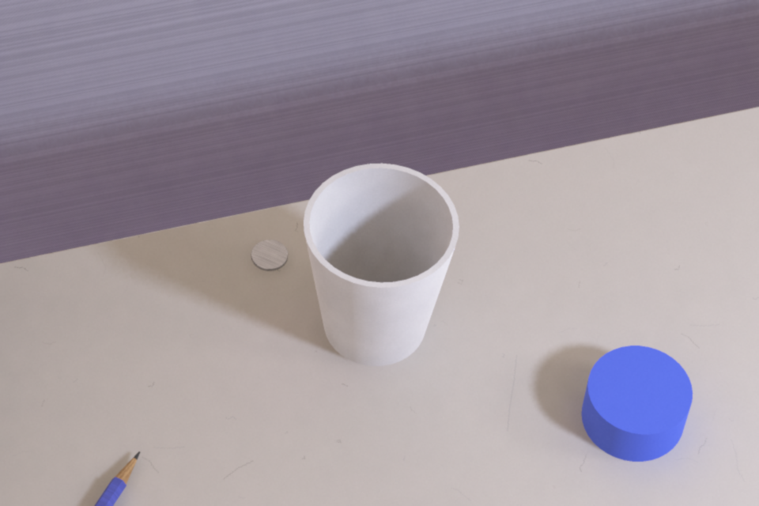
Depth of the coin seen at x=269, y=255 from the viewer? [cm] 108.6 cm
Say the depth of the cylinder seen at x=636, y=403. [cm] 101.0 cm
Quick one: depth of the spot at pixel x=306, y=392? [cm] 103.8 cm
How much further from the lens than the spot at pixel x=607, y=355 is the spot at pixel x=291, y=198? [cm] 64.4 cm
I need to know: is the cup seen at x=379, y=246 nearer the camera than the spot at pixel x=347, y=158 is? Yes
